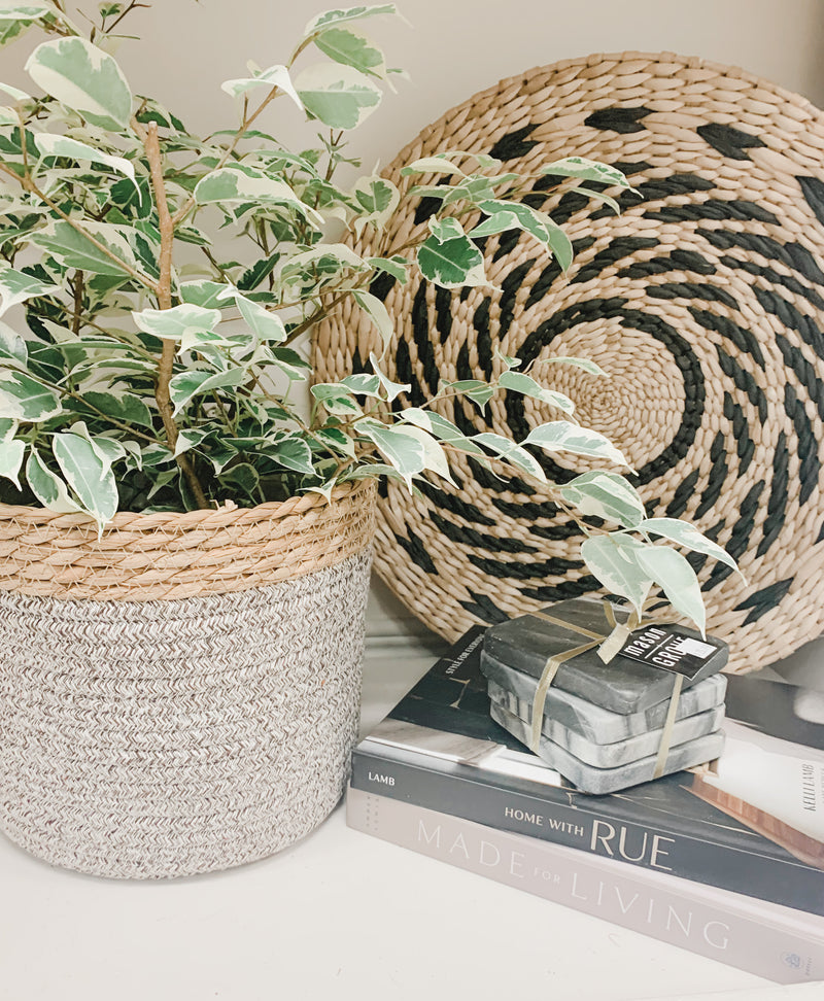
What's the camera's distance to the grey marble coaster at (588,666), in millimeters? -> 682
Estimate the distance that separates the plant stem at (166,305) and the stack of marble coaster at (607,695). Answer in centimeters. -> 30.1
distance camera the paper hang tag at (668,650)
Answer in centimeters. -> 69.7
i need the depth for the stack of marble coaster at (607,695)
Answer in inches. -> 26.0
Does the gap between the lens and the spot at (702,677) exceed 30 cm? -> yes
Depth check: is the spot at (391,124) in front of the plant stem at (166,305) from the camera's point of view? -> no
